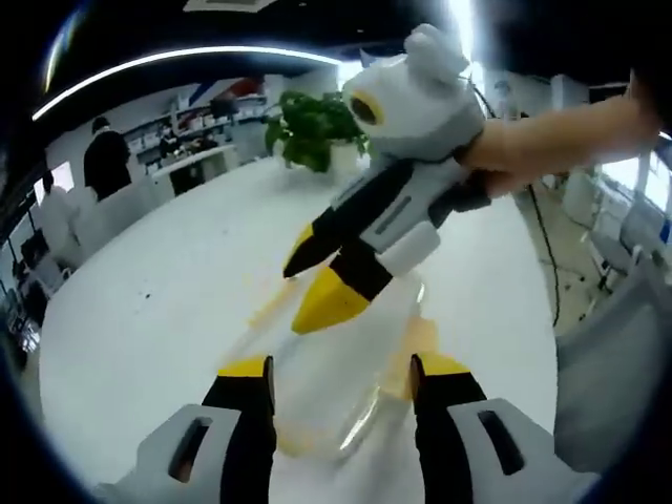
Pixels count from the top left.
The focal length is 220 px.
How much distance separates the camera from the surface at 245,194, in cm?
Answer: 63.3 centimeters
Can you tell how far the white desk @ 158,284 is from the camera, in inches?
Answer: 12.2 inches
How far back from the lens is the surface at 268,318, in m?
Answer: 0.252 meters
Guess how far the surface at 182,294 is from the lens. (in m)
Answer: 0.287 meters
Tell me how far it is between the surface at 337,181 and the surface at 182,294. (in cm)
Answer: 49.3 centimeters
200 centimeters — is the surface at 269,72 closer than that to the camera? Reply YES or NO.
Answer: NO
